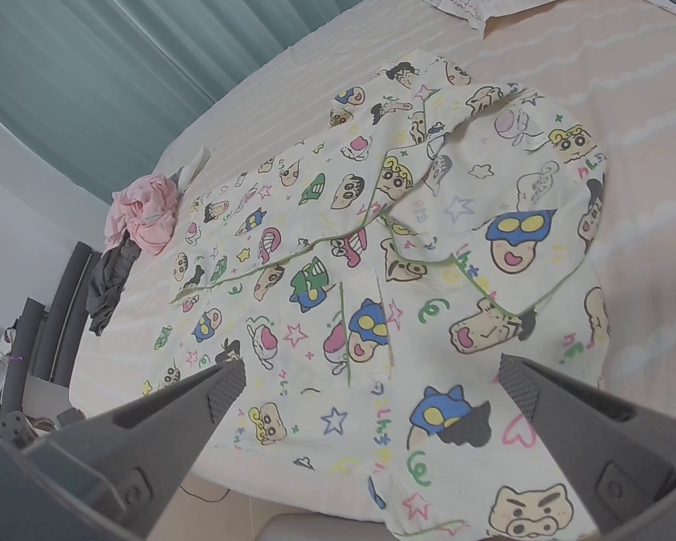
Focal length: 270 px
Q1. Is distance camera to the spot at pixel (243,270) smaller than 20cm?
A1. no

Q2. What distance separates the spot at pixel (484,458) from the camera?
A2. About 13.0cm from the camera.

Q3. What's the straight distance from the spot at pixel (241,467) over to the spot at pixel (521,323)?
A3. Around 28.3cm, point to point.

